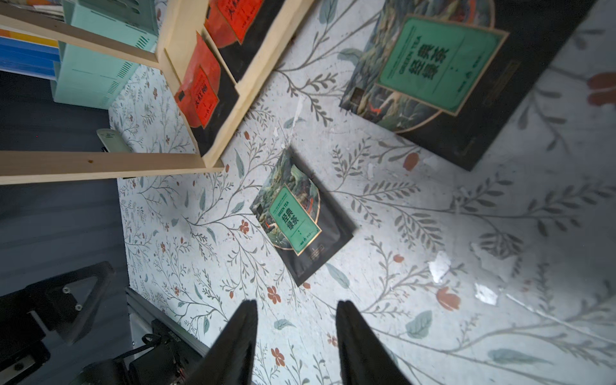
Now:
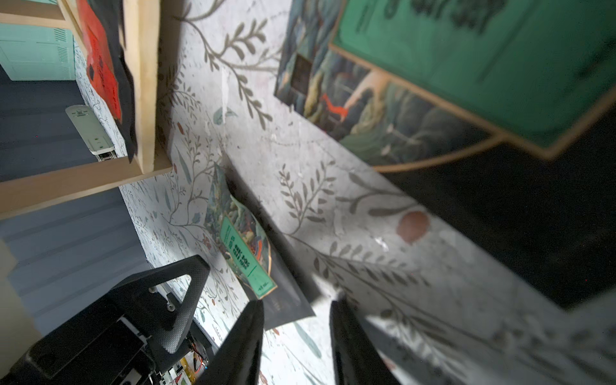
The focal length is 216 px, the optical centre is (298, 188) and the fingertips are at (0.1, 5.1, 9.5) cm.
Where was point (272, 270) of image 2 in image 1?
[319, 218]
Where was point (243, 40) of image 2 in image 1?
[320, 81]
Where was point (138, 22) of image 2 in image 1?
[262, 67]
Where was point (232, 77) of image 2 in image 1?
[307, 100]
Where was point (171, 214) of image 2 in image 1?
[202, 214]
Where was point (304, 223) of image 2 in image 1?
[347, 178]
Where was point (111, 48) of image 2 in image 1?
[223, 79]
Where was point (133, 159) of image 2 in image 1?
[205, 153]
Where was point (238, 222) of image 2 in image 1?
[295, 189]
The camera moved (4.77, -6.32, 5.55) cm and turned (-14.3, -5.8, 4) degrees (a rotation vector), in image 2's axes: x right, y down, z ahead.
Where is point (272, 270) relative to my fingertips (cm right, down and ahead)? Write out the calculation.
In image 1: (319, 218)
Lens distortion: small
With the camera's turn undone = (319, 218) rotated by (14.3, 5.8, -4) degrees = (342, 161)
Parallax in y = 161 - 270 = -109 px
Pixels from centre = 161 - 188 = -27 px
Depth = (focal length * move down - pixels from centre * move ahead) / parallax = (216 * (-6.32) - (-27) * 5.55) / (-109) = (-1365.12 - (-149.85)) / (-109) = -1215.27 / (-109) = 11.1 cm
Right of the camera: about -1.4 cm
Down from the camera: about 4.0 cm
From the fingertips = (right, down, depth) - fingertips = (-1.4, 4.0, 11.1) - (0.1, 5.1, 9.5) = (-1.5, -1.1, 1.6) cm
Is that point where the fingertips would close? no
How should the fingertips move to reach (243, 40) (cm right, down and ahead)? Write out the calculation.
In image 1: (320, 81)
Lens distortion: small
With the camera's turn undone = (320, 81) rotated by (14.3, 5.8, -4) degrees = (337, -3)
Parallax in x = 337 - 243 = 94 px
Pixels from centre = 337 - 298 = 39 px
Depth = (focal length * move right - pixels from centre * move ahead) / parallax = (216 * 4.77 - 39 * 5.55) / 94 = (1030.32 - 216.45) / 94 = 813.87 / 94 = 8.7 cm
Right of the camera: about -2.2 cm
Down from the camera: about -5.5 cm
From the fingertips = (right, down, depth) - fingertips = (-2.2, -5.5, 8.7) - (0.1, 5.1, 9.5) = (-2.3, -10.6, -0.8) cm
Is that point where the fingertips would close? no
